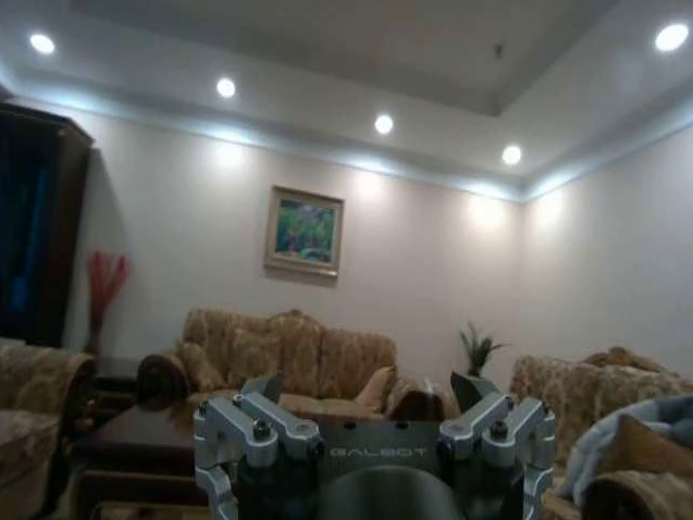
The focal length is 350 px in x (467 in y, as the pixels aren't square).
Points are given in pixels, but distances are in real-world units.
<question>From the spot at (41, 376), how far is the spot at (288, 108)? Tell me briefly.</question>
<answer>8.2 feet or so.</answer>
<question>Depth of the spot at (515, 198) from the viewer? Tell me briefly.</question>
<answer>13.6 feet, roughly.</answer>
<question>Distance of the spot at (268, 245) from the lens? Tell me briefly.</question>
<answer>Somewhere near 11.9 feet.</answer>
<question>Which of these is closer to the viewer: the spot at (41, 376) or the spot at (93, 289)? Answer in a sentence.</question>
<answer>The spot at (41, 376) sits closer.</answer>
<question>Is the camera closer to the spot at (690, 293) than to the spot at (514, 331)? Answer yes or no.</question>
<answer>Yes</answer>
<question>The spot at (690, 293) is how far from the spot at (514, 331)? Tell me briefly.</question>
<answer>Best guess: 5.9 feet.</answer>
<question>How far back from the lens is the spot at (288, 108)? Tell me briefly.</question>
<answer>Maybe 11.4 feet.</answer>
